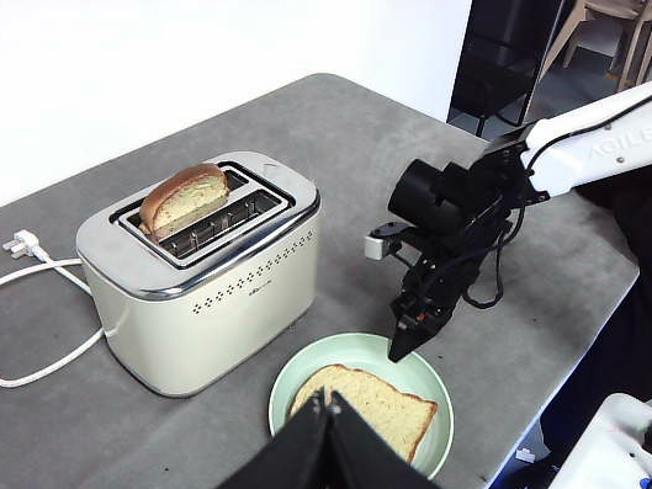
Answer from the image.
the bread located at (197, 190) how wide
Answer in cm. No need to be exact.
5 centimetres.
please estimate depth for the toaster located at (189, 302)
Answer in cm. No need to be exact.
52 centimetres.
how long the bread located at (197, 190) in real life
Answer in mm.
95 millimetres.
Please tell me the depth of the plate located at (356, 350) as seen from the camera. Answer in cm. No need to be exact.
68 centimetres.
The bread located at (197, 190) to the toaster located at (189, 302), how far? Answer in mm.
119 millimetres.
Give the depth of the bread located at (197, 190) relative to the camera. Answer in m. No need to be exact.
0.56 metres.
